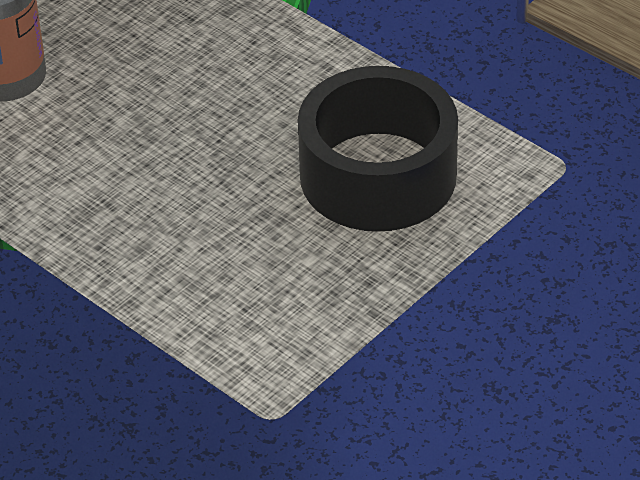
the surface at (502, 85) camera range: 2.9 metres.
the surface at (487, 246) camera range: 2.7 metres.
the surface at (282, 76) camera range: 1.5 metres.
